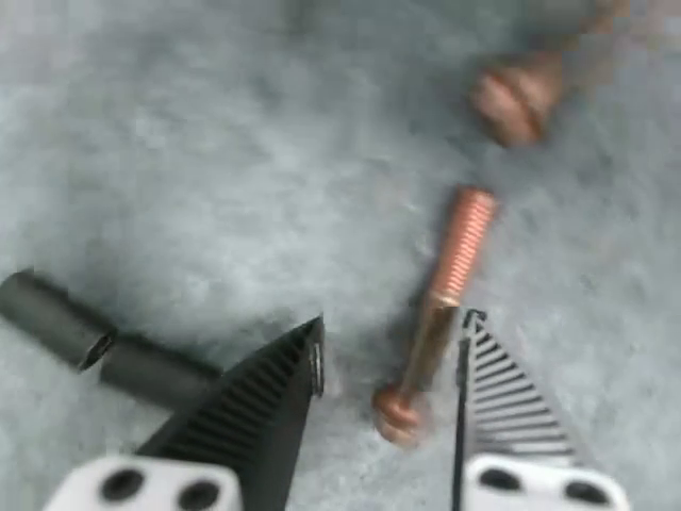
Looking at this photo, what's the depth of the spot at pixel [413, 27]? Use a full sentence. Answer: The spot at pixel [413, 27] is at a depth of 11 cm.
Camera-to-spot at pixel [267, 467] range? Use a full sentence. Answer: The distance from the camera to the spot at pixel [267, 467] is 9 cm.
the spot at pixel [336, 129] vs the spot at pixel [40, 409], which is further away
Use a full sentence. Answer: Seen from the camera, of the spot at pixel [336, 129] and the spot at pixel [40, 409] the further one is the spot at pixel [40, 409].
